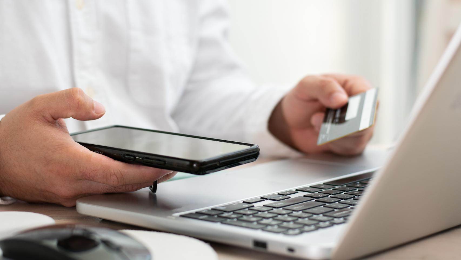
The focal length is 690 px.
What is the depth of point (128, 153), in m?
0.576
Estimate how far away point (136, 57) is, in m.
0.992
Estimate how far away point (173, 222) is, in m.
0.527
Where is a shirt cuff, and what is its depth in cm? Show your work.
Position in the image: (261, 123)
Edges: (261, 87), (272, 156)
Apparent span = sqrt((272 - 261)^2 + (156 - 87)^2) = 70 px
Physical span: about 9.5 cm
Depth = focal length * physical span / apparent span = 690 * 9.5 / 70 = 93.6 cm
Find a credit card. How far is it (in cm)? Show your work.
Position in the image: (349, 117)
Edges: (317, 140), (377, 97)
Apparent span = sqrt((377 - 317)^2 + (140 - 97)^2) = 74 px
Physical span: about 7.9 cm
Depth = focal length * physical span / apparent span = 690 * 7.9 / 74 = 73.7 cm
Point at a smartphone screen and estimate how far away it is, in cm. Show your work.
Position in the image: (159, 143)
Edges: (73, 135), (247, 147)
Apparent span = sqrt((247 - 73)^2 + (147 - 135)^2) = 174 px
Physical span: about 15.6 cm
Depth = focal length * physical span / apparent span = 690 * 15.6 / 174 = 61.9 cm
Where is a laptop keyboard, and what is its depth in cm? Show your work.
Position in the image: (293, 208)
Edges: (180, 215), (363, 193)
Apparent span = sqrt((363 - 180)^2 + (215 - 193)^2) = 184 px
Physical span: about 14.3 cm
Depth = focal length * physical span / apparent span = 690 * 14.3 / 184 = 53.6 cm
